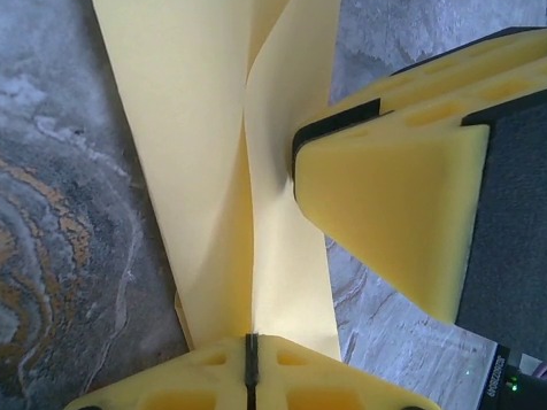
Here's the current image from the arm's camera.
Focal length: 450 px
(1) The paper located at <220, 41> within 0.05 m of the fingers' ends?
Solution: no
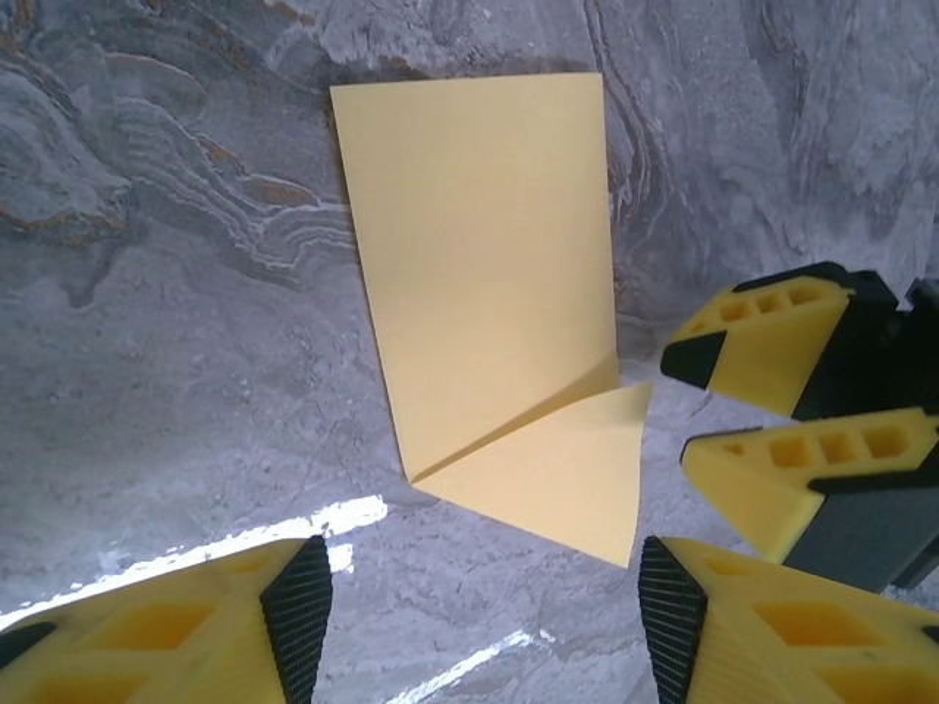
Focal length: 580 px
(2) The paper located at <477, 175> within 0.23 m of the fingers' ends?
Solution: yes
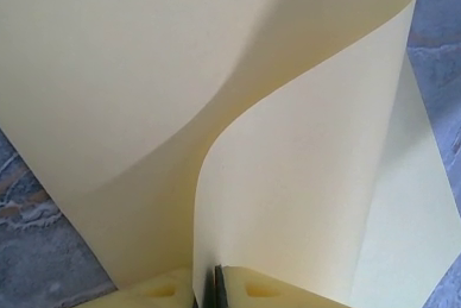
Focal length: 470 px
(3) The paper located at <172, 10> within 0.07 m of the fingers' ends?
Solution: yes
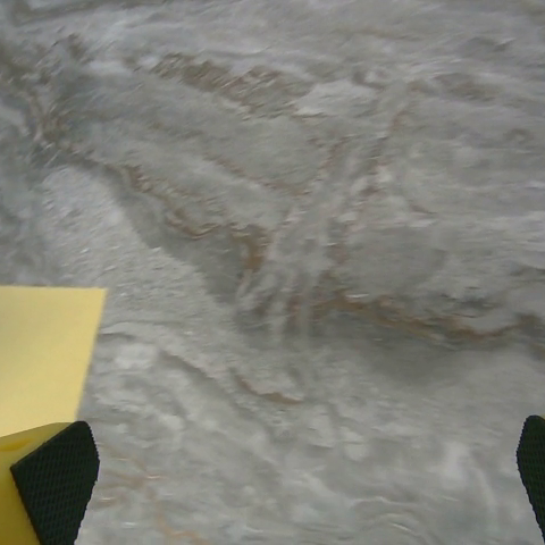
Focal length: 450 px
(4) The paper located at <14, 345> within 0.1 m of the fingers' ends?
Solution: no
